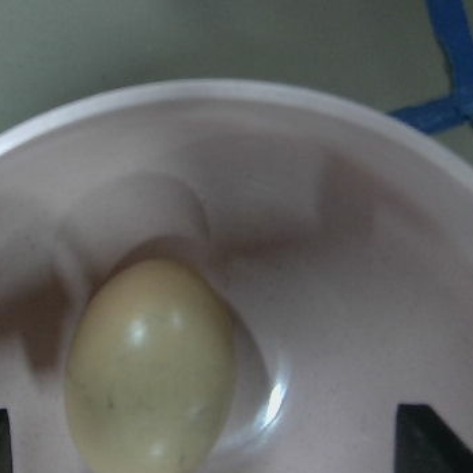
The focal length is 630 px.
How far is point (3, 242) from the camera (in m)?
0.158
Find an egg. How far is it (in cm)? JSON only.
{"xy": [150, 379], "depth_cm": 14.8}
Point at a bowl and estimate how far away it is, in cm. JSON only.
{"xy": [382, 277], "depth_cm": 16.6}
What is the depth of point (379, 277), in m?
0.166
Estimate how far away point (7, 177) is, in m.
0.151
